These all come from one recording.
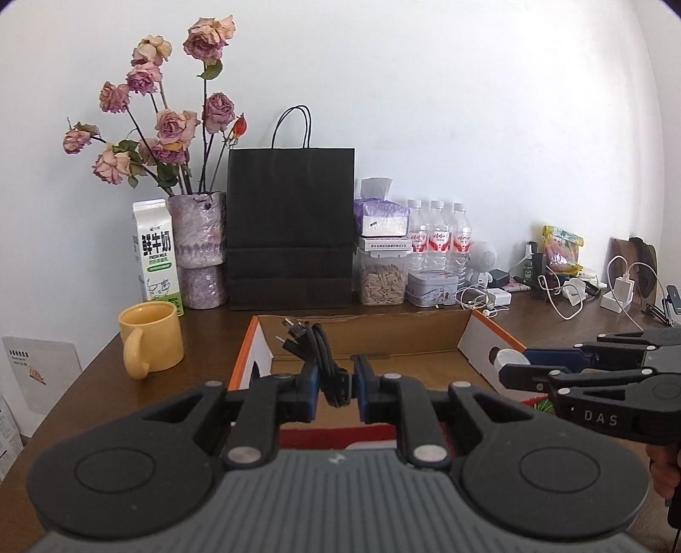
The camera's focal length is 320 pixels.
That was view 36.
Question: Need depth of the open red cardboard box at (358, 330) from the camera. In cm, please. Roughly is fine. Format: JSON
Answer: {"estimate_cm": 45}

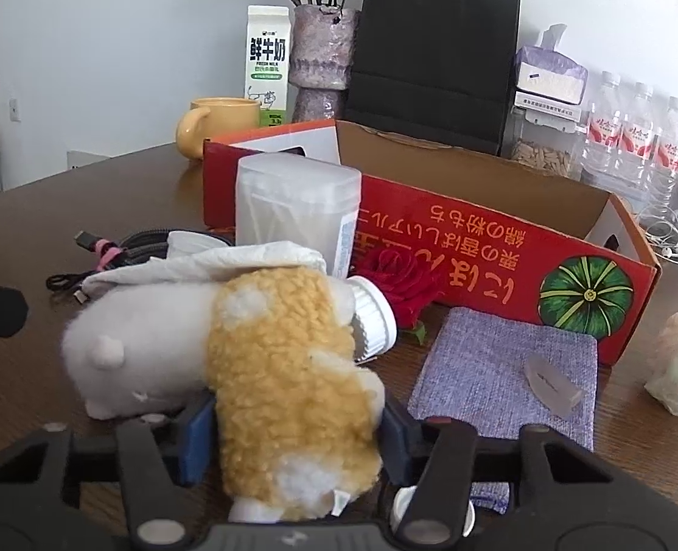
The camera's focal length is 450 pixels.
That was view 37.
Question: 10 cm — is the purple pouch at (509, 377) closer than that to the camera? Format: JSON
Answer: {"estimate": false}

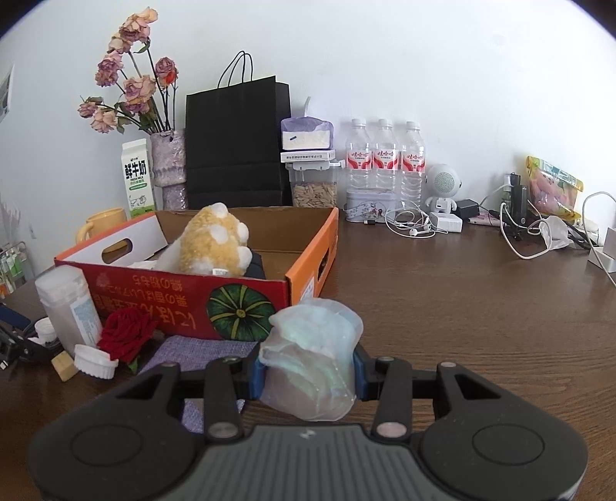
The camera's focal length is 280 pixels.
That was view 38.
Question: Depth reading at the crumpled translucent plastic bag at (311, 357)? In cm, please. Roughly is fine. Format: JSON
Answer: {"estimate_cm": 11}

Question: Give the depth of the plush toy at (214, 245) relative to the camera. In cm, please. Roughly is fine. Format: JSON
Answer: {"estimate_cm": 22}

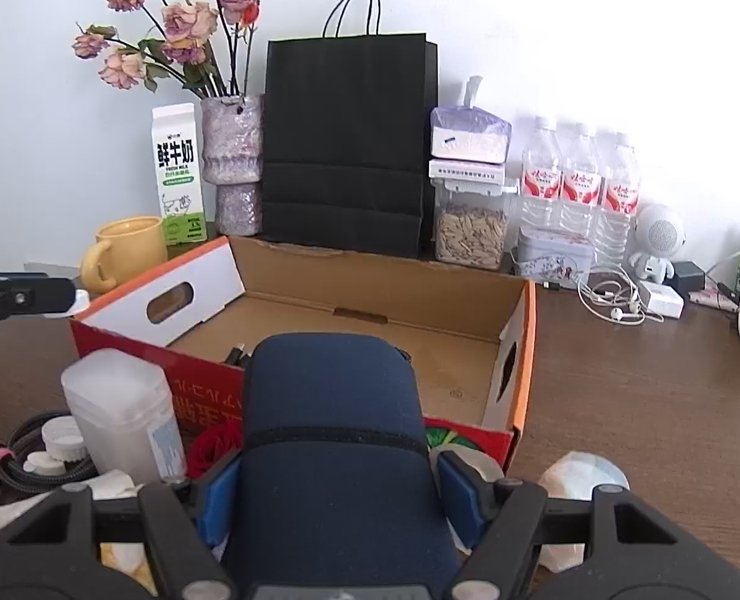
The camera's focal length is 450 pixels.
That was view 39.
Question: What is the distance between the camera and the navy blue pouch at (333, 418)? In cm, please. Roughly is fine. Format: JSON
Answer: {"estimate_cm": 13}

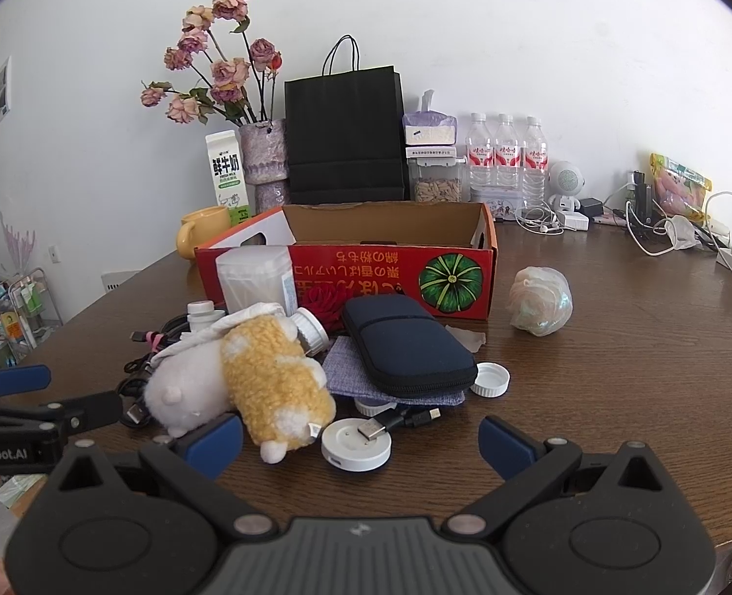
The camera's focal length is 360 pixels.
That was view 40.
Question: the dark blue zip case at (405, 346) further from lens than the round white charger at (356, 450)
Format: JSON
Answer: {"estimate": true}

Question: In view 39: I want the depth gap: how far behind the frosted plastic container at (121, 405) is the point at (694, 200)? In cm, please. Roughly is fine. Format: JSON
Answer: {"estimate_cm": 39}

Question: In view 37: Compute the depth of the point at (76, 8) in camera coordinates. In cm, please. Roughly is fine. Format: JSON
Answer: {"estimate_cm": 100}

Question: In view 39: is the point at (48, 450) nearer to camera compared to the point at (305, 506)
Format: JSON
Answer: {"estimate": false}

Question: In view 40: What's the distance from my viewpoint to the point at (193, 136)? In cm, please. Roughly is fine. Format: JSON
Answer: {"estimate_cm": 89}

